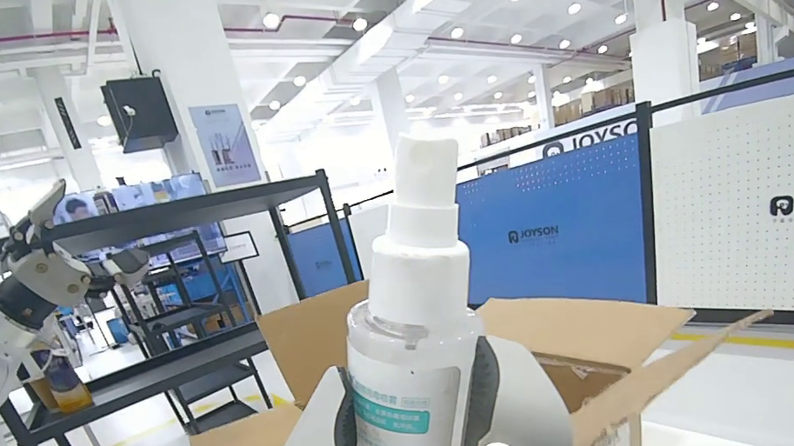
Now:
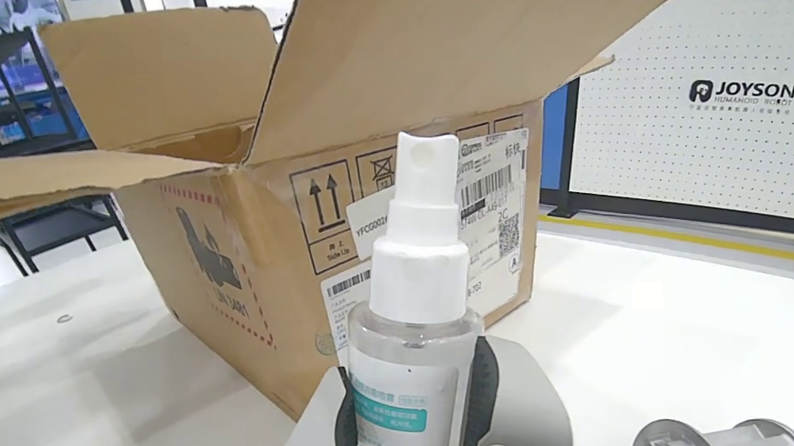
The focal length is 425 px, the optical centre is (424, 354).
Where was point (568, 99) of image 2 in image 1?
[644, 226]
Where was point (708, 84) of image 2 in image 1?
[788, 199]
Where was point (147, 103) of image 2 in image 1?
[327, 352]
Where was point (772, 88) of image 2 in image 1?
out of view
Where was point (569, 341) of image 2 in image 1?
out of view
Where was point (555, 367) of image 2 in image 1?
out of view
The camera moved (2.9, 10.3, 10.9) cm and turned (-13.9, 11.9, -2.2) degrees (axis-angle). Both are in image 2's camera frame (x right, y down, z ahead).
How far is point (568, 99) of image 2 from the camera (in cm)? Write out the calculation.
Same point in image 1: (644, 226)
Lens distortion: too large to triangulate
Depth ~ 210.7 cm
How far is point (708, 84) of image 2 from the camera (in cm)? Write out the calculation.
Same point in image 1: (788, 199)
Lens distortion: too large to triangulate
Depth ~ 172.8 cm
